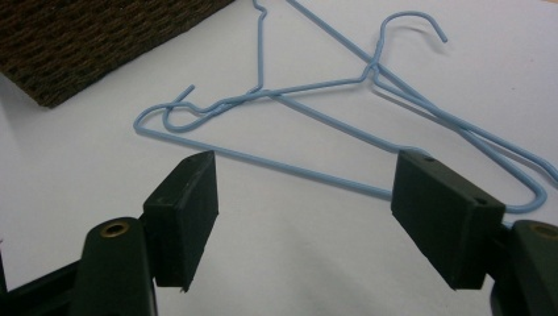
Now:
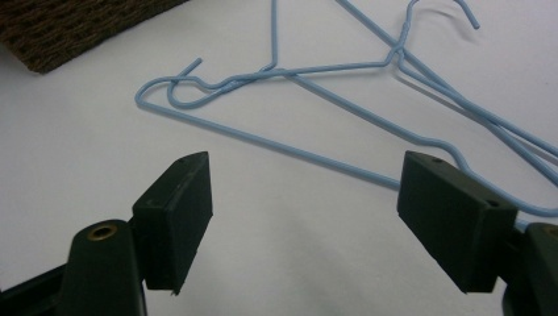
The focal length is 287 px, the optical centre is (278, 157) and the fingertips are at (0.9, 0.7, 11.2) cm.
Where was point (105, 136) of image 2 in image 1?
[107, 161]
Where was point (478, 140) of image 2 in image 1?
[450, 145]
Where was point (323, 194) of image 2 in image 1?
[310, 205]
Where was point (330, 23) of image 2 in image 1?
[311, 45]
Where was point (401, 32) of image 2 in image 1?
[376, 49]
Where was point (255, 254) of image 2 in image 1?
[254, 262]
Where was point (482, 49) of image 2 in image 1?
[452, 60]
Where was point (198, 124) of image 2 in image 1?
[191, 146]
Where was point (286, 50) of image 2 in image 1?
[271, 73]
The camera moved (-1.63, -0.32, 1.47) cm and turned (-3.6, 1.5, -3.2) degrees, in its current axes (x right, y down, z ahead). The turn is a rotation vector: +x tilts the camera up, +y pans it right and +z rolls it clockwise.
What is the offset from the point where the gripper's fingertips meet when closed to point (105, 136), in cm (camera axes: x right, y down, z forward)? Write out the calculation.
Match in image 1: (107, 161)
Lens distortion: small
With the camera's turn undone = (107, 161) rotated by (3.6, -1.5, 3.2) degrees = (97, 133)
Disparity in x = 97 − 105 = -8 px, too small to triangulate
Depth by eye ≈ 24.1 cm
Right of the camera = (x − centre x) × depth ÷ focal length = (105 − 278) × 24.1 ÷ 287 = -14.5 cm
Down from the camera = (y − centre y) × depth ÷ focal length = (136 − 157) × 24.1 ÷ 287 = -1.8 cm
From the fingertips = (right, down, depth) − fingertips = (-14.5, -1.8, 24.1) − (0.9, 0.7, 11.2) = (-15.4, -2.5, 12.9) cm
Would closing now pinch that exact spot? no
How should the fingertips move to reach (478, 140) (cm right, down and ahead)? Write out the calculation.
Match in image 1: (450, 145)
Lens distortion: small
With the camera's turn undone = (450, 145) rotated by (3.6, -1.5, 3.2) degrees = (441, 137)
Disparity in x = 441 − 478 = -37 px
Pixels from centre = 441 − 278 = 163 px
Depth = (focal length × move right − pixels from centre × move ahead) ÷ disparity = (287 × (-1.63) − 163 × 1.47) ÷ (-37) = (-467.81 − 239.61) ÷ (-37) = -707.42 ÷ (-37) = 19.1 cm
Right of the camera = (x − centre x) × depth ÷ focal length = (478 − 278) × 19.1 ÷ 287 = 13.3 cm
Down from the camera = (y − centre y) × depth ÷ focal length = (140 − 157) × 19.1 ÷ 287 = -1.1 cm
From the fingertips = (right, down, depth) − fingertips = (13.3, -1.1, 19.1) − (0.9, 0.7, 11.2) = (12.4, -1.8, 7.9) cm
Would closing now pinch that exact spot? no
